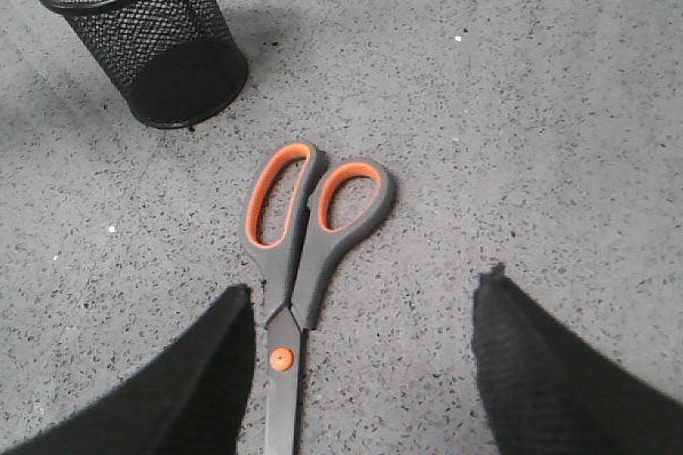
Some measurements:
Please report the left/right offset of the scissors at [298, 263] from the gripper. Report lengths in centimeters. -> Left: 3 centimeters
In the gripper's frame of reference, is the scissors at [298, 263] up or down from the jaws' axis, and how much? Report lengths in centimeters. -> Down: 7 centimeters
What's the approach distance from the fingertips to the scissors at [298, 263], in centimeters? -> ~14 centimeters
